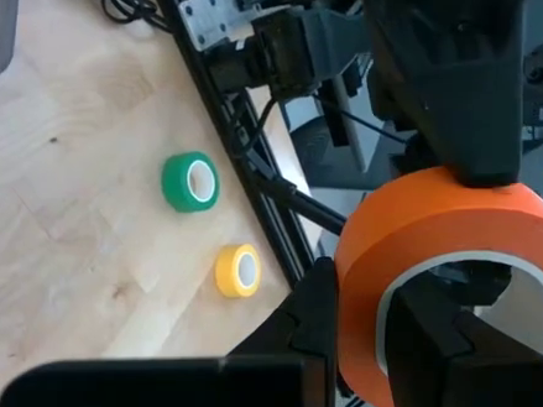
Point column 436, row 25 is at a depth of 9.5 centimeters.
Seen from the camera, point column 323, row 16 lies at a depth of 38.7 centimeters.
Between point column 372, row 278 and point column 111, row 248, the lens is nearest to point column 372, row 278.
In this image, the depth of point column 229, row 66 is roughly 43.2 centimeters.
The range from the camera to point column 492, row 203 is 7.9 centimeters.
